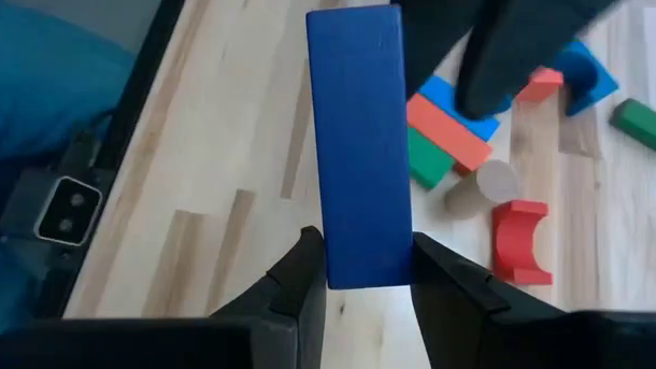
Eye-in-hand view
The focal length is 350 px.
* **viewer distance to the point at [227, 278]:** 0.264 metres.
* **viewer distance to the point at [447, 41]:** 0.124 metres.
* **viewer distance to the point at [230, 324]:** 0.040 metres.
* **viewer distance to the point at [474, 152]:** 0.284 metres.
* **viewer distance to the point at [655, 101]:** 0.318 metres.
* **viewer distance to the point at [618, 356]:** 0.034 metres.
